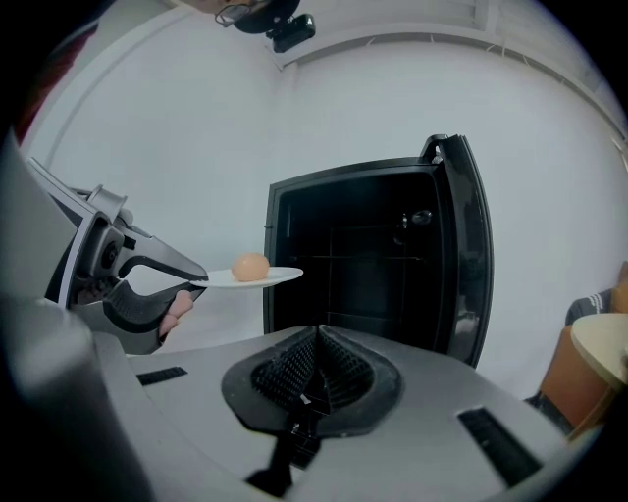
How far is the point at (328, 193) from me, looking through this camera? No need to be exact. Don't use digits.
Three hundred eighteen millimetres.
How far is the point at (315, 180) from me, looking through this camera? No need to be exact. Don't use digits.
Two hundred ninety-three millimetres.
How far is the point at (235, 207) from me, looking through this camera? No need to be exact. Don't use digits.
Seven hundred fourteen millimetres.
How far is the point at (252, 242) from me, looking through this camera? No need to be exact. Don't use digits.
Seven hundred ninety-eight millimetres.
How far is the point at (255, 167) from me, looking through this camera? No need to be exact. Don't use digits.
Eight hundred seventeen millimetres.
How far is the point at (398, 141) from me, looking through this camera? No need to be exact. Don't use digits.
Five hundred sixty-five millimetres.
